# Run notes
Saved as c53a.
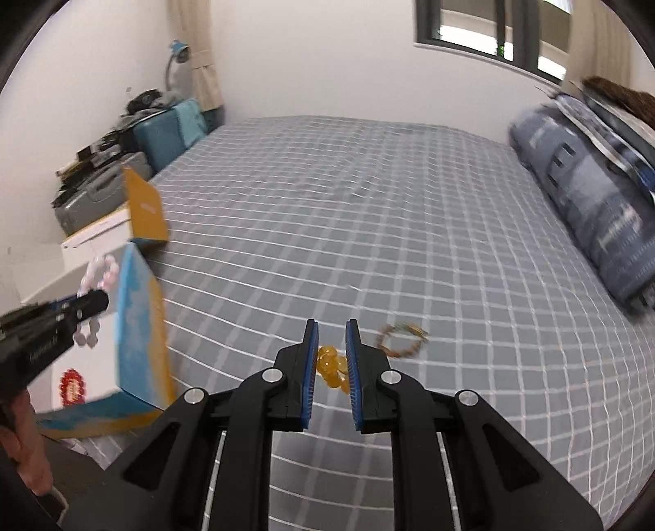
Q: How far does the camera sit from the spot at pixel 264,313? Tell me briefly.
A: Its depth is about 13.6 in.
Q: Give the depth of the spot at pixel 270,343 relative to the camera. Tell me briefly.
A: 12.1 in, roughly.
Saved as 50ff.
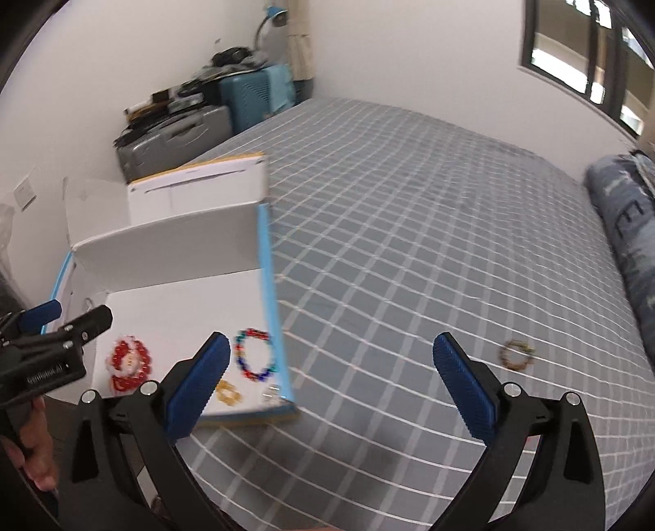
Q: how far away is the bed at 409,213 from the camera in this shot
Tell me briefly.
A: It's roughly 20.3 in from the lens.
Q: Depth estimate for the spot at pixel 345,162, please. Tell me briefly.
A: The spot at pixel 345,162 sits about 26.4 in away.
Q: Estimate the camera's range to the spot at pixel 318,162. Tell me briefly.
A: I'd say 26.2 in.
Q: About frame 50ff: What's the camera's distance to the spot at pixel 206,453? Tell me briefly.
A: Looks like 7.6 in.
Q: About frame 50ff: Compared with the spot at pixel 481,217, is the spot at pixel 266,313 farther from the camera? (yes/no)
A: no
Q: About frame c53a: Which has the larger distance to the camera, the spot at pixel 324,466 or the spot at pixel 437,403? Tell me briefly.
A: The spot at pixel 324,466, I'd say.
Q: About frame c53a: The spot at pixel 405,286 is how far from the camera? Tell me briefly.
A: That's 15.0 in.
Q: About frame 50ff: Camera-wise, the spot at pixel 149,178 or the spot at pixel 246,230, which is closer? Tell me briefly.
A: Going with the spot at pixel 246,230.
